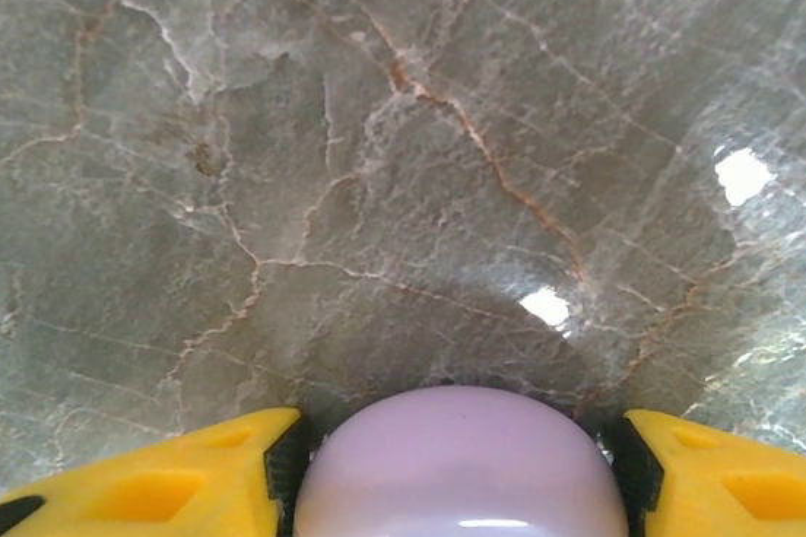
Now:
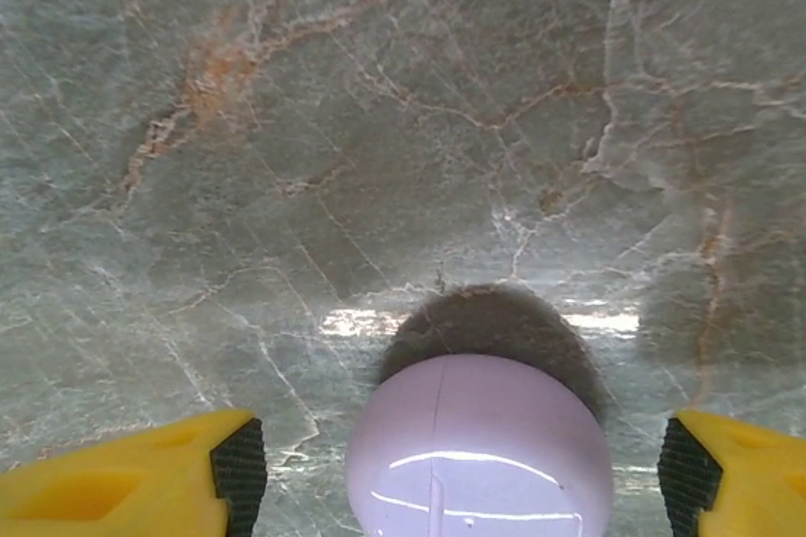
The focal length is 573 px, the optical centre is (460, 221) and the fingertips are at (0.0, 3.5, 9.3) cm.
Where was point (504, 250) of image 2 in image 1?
[223, 243]
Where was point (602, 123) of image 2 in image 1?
[156, 35]
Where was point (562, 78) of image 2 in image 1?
[71, 21]
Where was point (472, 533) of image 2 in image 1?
out of view
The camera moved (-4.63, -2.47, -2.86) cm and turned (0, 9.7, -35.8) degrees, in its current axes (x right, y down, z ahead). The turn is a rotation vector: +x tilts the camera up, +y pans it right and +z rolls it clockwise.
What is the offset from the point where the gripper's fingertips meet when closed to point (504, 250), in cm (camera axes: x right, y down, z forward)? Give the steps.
Match in image 1: (223, 243)
Lens distortion: small
Corrected for the turn = (223, 243) rotated by (0, -9.7, 35.8) degrees = (142, 58)
Disparity in x = 142 - 504 = -362 px
Pixels from centre = 142 - 460 = -318 px
Depth = (focal length * move right - pixels from centre * move ahead) / disparity = (573 * (-4.63) - (-318) * (-2.86)) / (-362) = (-2652.99 - 909.48) / (-362) = -3562.47 / (-362) = 9.8 cm
Right of the camera = (x - centre x) * depth / focal length = (504 - 460) * 9.8 / 573 = 0.8 cm
Down from the camera = (y - centre y) * depth / focal length = (250 - 221) * 9.8 / 573 = 0.5 cm
Offset = (right, down, depth) - fingertips = (0.8, 0.5, 9.8) - (0.0, 3.5, 9.3) = (0.8, -3.0, 0.5) cm
Between the fingers? no
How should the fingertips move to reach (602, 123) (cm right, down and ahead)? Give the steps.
Match in image 1: (156, 35)
Lens distortion: small
Corrected for the turn = (156, 35) rotated by (0, -9.7, 35.8) degrees = (216, -168)
Disparity in x = 216 - 602 = -386 px
Pixels from centre = 216 - 460 = -244 px
Depth = (focal length * move right - pixels from centre * move ahead) / disparity = (573 * (-4.63) - (-244) * (-2.86)) / (-386) = (-2652.99 - 697.84) / (-386) = -3350.83 / (-386) = 8.7 cm
Right of the camera = (x - centre x) * depth / focal length = (602 - 460) * 8.7 / 573 = 2.2 cm
Down from the camera = (y - centre y) * depth / focal length = (123 - 221) * 8.7 / 573 = -1.5 cm
Offset = (right, down, depth) - fingertips = (2.2, -1.5, 8.7) - (0.0, 3.5, 9.3) = (2.2, -5.0, -0.6) cm
Between the fingers? no
